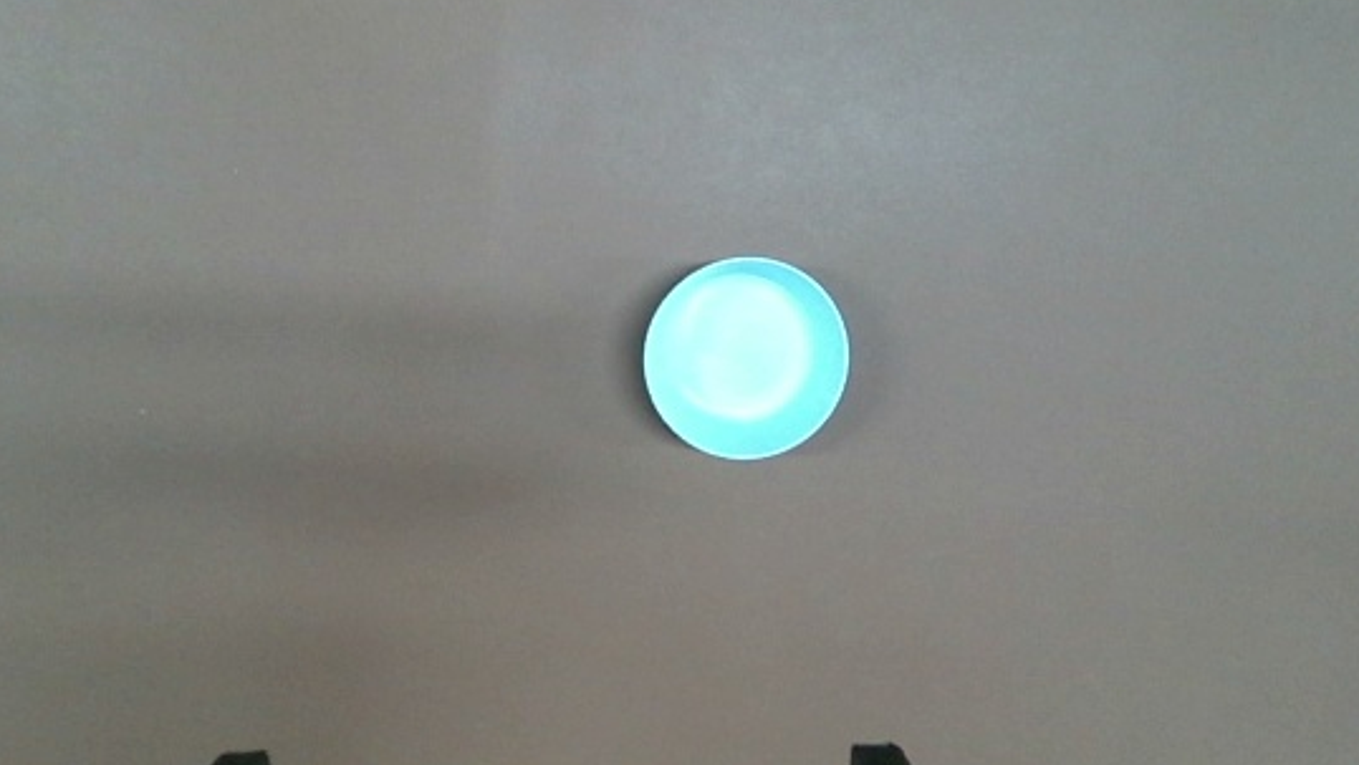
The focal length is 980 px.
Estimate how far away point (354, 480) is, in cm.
63.3
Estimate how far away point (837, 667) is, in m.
0.656
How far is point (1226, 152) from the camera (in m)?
0.584
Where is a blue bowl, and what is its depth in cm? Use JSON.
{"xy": [748, 354], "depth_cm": 60.4}
